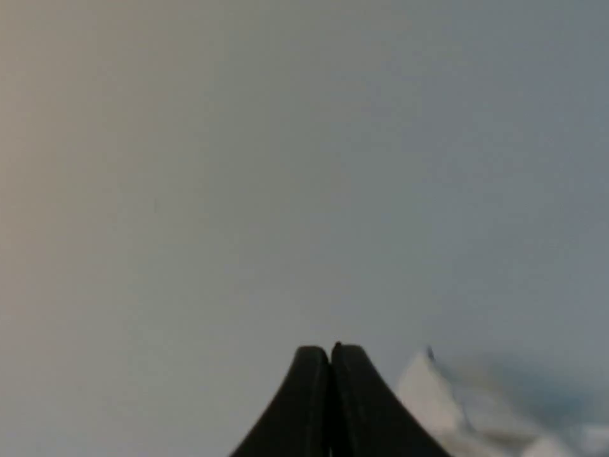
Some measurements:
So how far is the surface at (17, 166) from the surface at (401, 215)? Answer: About 0.385 m, straight-line.
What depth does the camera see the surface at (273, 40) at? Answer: Roughly 0.536 m.
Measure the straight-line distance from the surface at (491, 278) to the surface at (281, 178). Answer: Roughly 0.222 m in a straight line.
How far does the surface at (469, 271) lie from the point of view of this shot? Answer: Its depth is about 0.546 m.
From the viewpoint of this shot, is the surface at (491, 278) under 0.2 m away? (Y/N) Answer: N
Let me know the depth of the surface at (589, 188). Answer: Roughly 0.519 m from the viewpoint.
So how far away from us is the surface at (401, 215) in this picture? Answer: 0.545 m, roughly.
